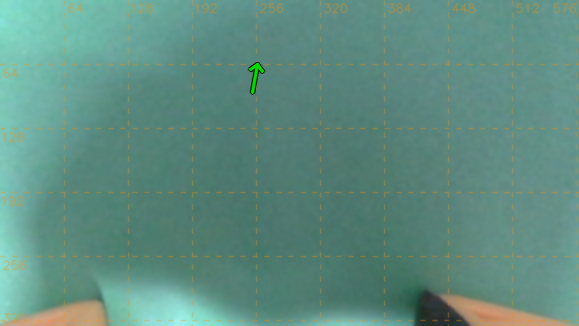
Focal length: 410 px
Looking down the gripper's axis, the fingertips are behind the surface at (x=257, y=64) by 0.8cm.
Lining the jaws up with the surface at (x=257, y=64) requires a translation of 0.2cm to the left and 5.5cm up.
